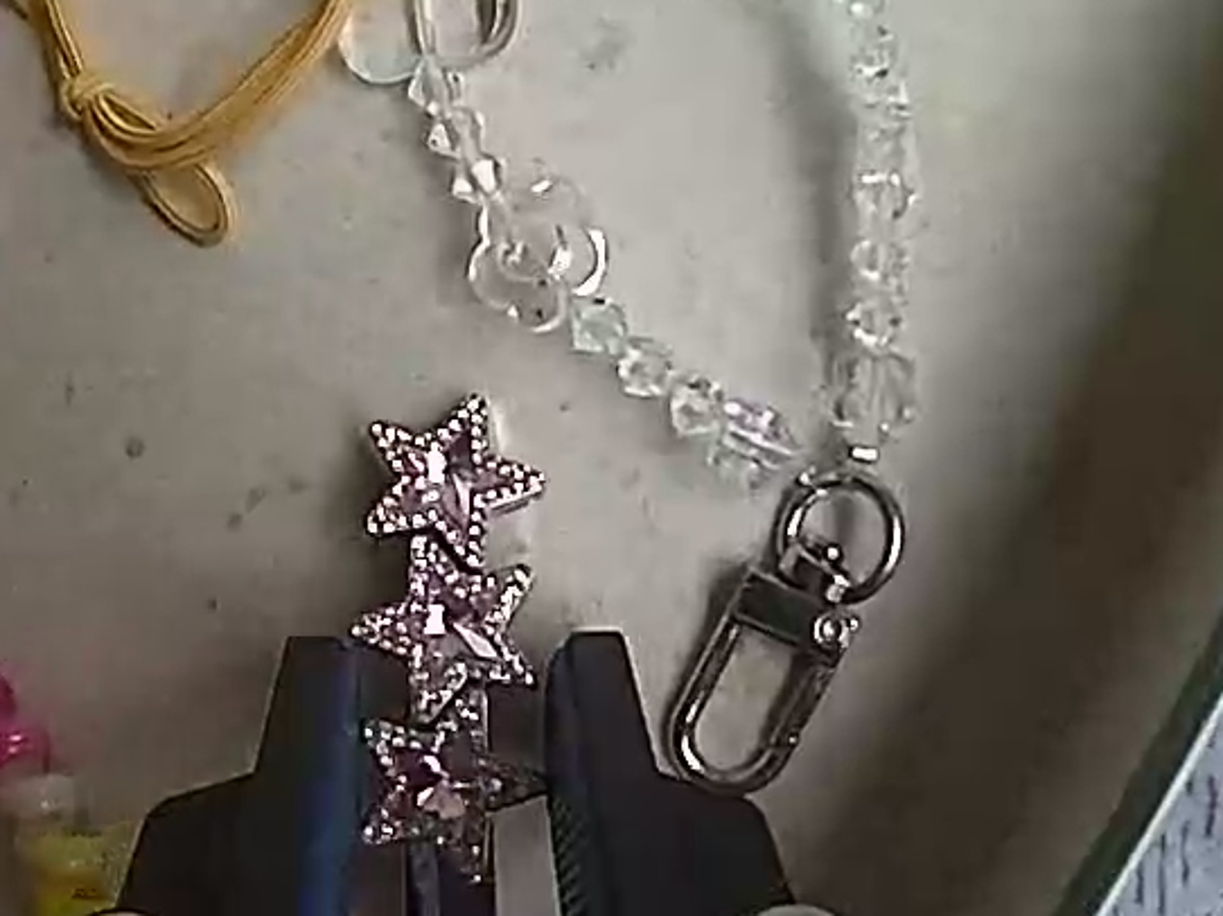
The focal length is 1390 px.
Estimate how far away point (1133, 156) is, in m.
0.121
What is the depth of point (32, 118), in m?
0.157
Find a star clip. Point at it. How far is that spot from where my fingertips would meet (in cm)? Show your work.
Where the fingertips would meet: pixel (452, 717), depth ≈ 12.9 cm
Star clip: pixel (459, 481), depth ≈ 13.3 cm
Forward = object depth − fingertip depth = 13.3 − 12.9 = 0.4 cm
Right of the fingertips ≈ 0.1 cm
Down from the fingertips ≈ -2.3 cm
Distance = √(forward² + right² + down²) = √(0.4² + 0.1² + (-2.3)²) = 2.3 cm
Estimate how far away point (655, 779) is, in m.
0.101
